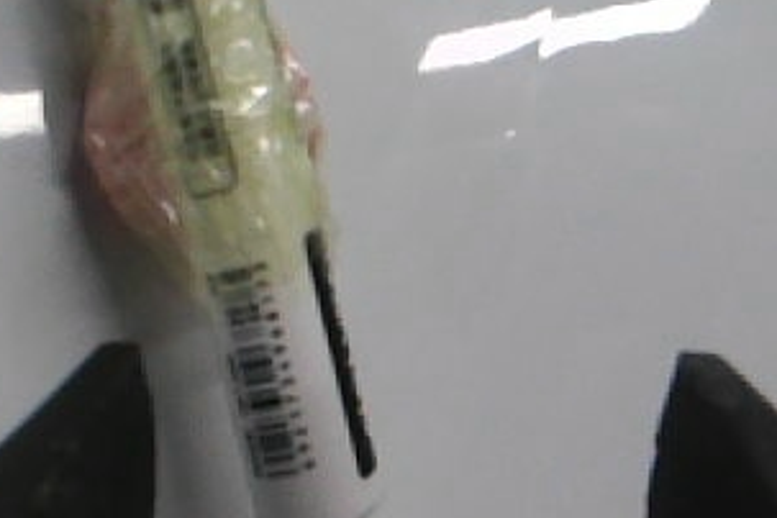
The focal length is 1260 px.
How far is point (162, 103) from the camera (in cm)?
14.1
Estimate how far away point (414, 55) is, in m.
0.185
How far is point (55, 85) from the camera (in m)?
0.158
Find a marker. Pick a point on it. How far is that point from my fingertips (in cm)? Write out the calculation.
Where the fingertips would meet: at (410, 436), depth ~ 11.6 cm
Marker: at (244, 180), depth ~ 14.1 cm
Ahead = object depth - fingertip depth = 14.1 - 11.6 = 2.5 cm
Right of the fingertips ~ -1.9 cm
Down from the fingertips ~ -2.1 cm
Total distance = sqrt(ahead**2 + right**2 + down**2) = sqrt(2.5**2 + (-1.9)**2 + (-2.1)**2) = 3.8 cm
